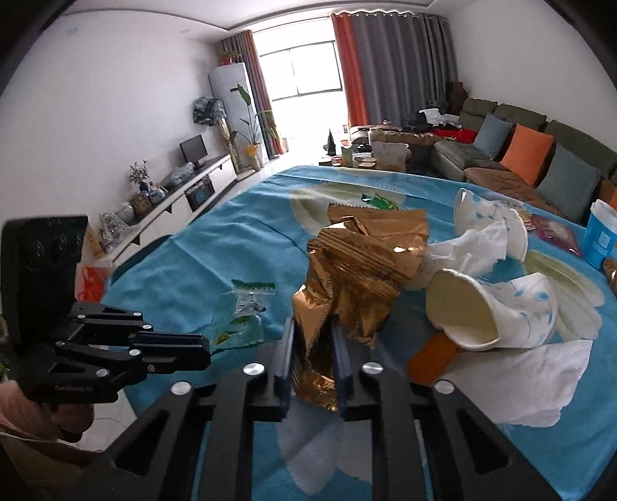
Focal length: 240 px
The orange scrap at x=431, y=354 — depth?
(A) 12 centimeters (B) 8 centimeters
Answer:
A
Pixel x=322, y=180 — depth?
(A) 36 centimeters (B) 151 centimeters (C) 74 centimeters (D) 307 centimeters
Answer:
A
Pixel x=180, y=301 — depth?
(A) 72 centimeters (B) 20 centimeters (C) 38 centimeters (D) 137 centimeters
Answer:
B
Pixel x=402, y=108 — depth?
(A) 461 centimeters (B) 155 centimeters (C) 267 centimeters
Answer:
C
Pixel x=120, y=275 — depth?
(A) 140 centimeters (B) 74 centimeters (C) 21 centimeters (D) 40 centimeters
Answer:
D
